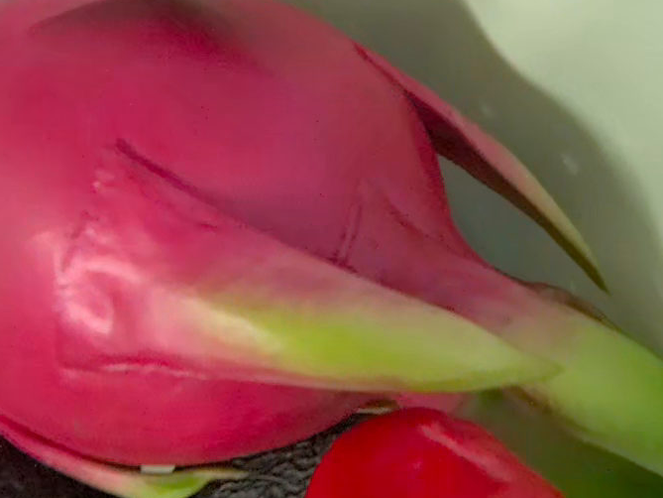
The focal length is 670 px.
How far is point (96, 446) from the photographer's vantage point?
0.117m

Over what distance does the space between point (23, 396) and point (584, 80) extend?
0.107 m

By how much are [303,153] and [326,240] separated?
0.52 inches

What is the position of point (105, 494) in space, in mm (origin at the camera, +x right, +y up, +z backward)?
(-42, -45, -141)

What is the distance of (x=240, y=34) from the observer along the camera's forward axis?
0.108 m

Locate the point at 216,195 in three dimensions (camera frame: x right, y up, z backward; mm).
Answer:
(-14, 7, -95)

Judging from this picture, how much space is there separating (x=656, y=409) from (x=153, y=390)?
0.078m

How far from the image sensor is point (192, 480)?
0.416ft

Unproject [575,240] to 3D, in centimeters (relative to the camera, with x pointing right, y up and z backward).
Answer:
(4.8, 0.2, -12.3)

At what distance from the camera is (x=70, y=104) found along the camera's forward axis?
9.9 cm

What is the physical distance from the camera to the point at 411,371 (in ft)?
0.296

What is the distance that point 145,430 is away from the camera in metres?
0.110

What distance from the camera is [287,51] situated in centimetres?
10.9

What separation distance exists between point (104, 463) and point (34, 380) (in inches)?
0.95

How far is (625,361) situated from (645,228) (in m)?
0.028

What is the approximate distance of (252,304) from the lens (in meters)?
0.090

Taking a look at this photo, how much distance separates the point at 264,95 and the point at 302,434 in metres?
0.054

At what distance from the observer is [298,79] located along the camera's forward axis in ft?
0.352
